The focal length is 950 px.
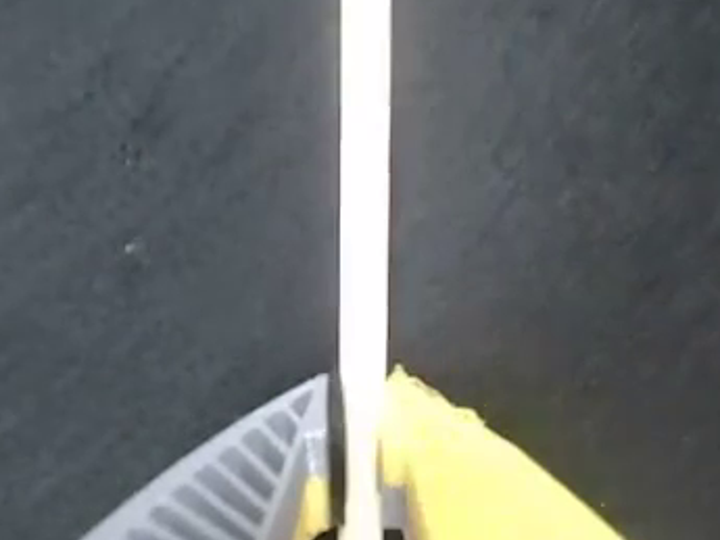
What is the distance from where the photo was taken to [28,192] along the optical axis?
0.111m

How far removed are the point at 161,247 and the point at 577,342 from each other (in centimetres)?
5.5

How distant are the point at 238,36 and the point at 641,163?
54 mm

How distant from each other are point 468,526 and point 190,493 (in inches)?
1.18

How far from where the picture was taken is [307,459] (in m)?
0.113

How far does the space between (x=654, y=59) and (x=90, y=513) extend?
0.298 feet

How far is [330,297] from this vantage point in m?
0.121

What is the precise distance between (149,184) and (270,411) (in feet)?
0.102

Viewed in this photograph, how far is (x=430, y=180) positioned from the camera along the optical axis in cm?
11.8

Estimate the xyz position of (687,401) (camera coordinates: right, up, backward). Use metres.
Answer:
(0.045, -0.018, -0.130)

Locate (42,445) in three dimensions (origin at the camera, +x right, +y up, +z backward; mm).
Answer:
(-38, -21, -116)

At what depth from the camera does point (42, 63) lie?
0.109m

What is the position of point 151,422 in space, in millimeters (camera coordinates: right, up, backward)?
(-26, -19, -119)

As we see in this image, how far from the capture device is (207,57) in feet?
0.368

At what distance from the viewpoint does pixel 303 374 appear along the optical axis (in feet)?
0.400

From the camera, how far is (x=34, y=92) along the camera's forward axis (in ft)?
0.358

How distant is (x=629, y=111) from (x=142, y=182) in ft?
0.202

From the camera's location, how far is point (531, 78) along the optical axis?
118 millimetres
